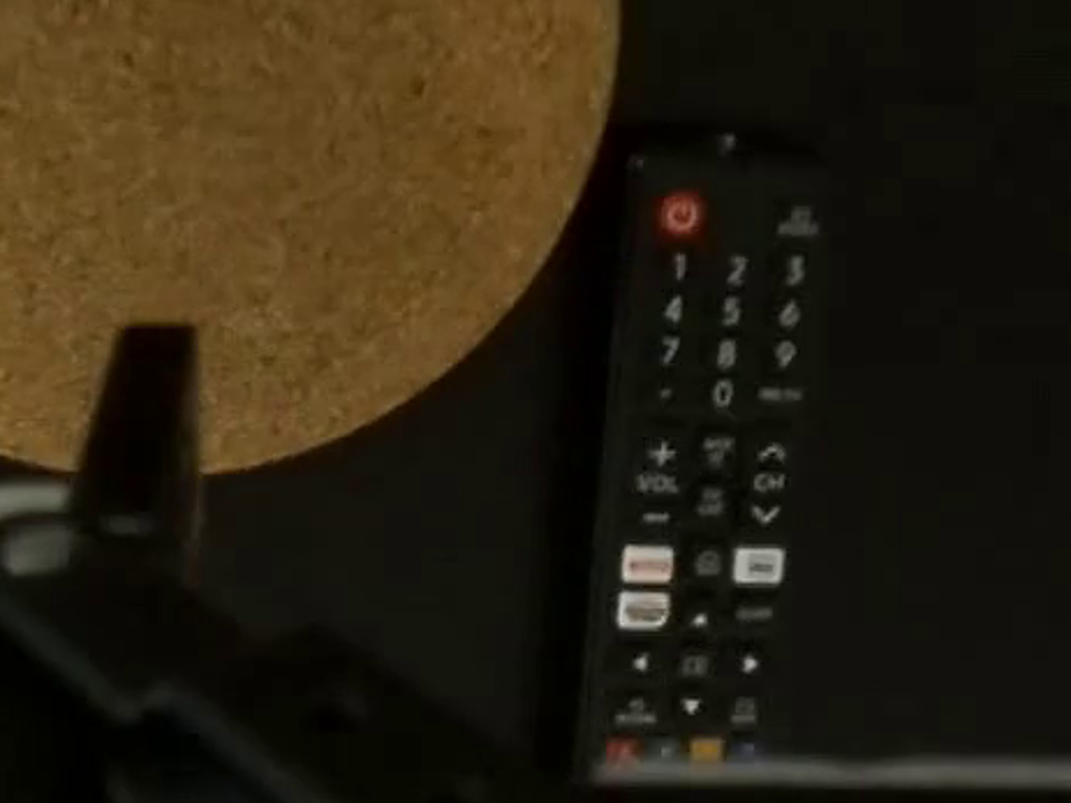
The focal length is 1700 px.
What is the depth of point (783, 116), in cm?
35.3
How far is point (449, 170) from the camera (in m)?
0.340
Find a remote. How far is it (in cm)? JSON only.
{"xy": [715, 477], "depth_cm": 34.3}
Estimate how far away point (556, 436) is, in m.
0.357
